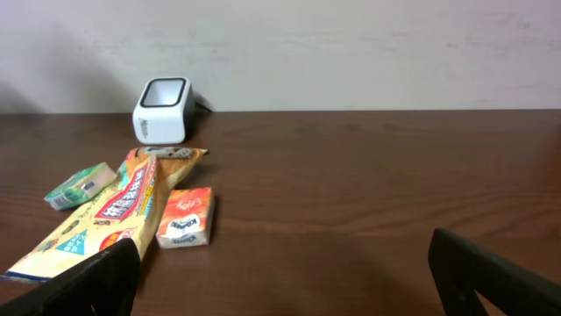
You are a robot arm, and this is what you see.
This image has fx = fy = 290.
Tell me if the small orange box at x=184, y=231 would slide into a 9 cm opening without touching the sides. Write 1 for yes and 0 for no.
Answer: 1
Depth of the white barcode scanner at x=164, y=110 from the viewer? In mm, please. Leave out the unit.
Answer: 476
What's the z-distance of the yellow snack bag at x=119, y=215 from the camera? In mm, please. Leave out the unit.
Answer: 301
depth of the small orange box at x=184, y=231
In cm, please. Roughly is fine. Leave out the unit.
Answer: 29
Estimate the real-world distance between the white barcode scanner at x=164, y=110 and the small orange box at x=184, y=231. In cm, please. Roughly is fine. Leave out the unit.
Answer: 26
